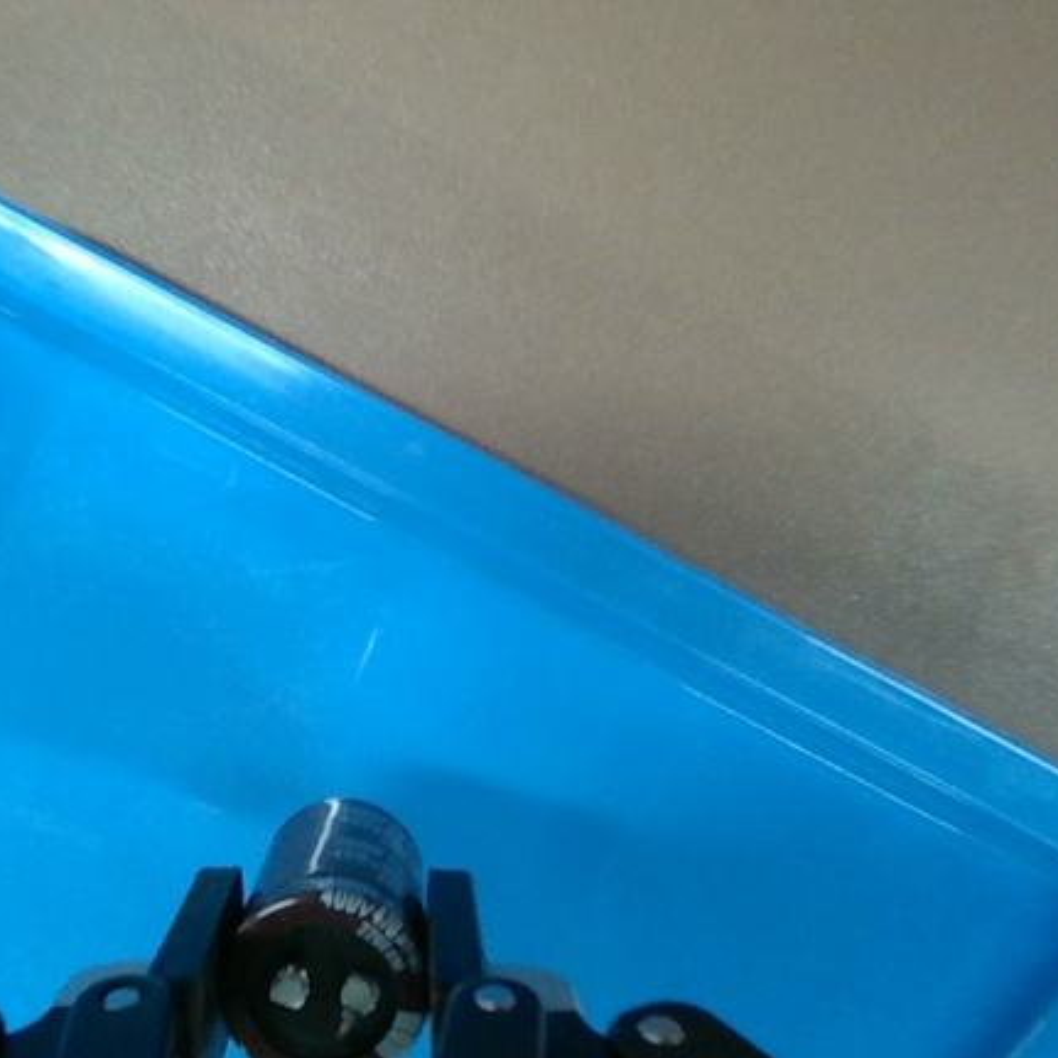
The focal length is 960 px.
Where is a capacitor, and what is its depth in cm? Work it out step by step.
Location: (330, 946)
Opposite edges: (231, 942), (425, 942)
Apparent size = 425 - 231 = 194 px
Real size: about 2.8 cm
Depth = focal length * real size / apparent size = 960 * 2.8 / 194 = 13.9 cm
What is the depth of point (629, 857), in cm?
21.4
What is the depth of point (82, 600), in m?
0.211
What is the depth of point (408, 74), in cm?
18.1
